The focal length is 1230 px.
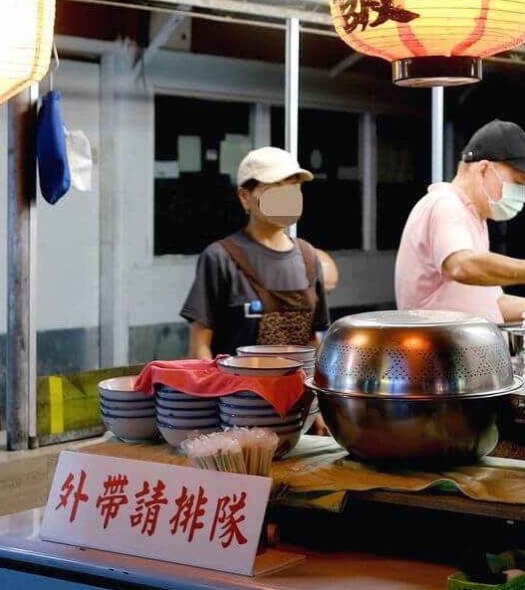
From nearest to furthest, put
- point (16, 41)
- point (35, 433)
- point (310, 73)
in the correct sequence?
1. point (16, 41)
2. point (35, 433)
3. point (310, 73)

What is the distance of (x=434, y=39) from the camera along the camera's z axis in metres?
3.47

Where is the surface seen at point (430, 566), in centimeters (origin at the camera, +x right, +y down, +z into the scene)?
(48, 77, 347)

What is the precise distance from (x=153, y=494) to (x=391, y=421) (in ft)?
2.40

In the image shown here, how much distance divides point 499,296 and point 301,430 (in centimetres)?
299

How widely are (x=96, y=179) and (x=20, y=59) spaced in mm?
7651

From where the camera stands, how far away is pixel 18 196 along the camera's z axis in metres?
7.29

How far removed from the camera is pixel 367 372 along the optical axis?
11.4ft

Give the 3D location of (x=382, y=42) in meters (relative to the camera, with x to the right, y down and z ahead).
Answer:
(0.35, -0.73, 3.52)

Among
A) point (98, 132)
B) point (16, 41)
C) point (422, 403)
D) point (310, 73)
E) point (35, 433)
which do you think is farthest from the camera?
point (310, 73)

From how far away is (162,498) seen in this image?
3607 millimetres

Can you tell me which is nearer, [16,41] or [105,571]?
[105,571]

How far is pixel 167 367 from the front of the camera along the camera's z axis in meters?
4.11

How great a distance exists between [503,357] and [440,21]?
3.26 ft

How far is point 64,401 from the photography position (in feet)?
24.4

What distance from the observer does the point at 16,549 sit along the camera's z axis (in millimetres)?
3854

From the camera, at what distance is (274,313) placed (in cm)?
644

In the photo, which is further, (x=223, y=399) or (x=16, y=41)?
(x=16, y=41)

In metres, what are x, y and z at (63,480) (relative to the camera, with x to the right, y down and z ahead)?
(-0.62, 0.57, 3.87)

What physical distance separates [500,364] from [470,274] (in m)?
2.33

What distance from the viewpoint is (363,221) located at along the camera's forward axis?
1619 cm

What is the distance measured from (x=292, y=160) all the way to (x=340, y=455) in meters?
2.99

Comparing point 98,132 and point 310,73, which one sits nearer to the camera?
point 98,132
